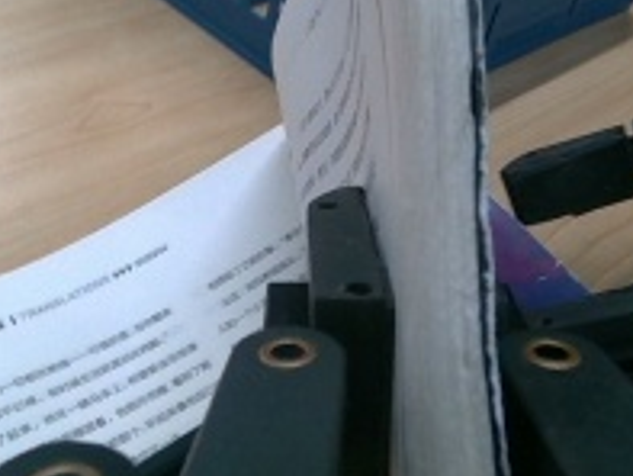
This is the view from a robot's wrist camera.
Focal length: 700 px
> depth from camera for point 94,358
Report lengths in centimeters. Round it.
around 20 cm
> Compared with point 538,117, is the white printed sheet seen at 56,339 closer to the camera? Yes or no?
yes
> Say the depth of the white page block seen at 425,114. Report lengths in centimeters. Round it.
around 7 cm
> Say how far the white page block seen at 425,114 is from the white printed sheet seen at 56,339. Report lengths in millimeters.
around 156 mm
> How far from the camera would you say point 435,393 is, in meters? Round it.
around 0.07 m
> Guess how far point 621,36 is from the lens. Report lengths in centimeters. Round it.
around 40 cm
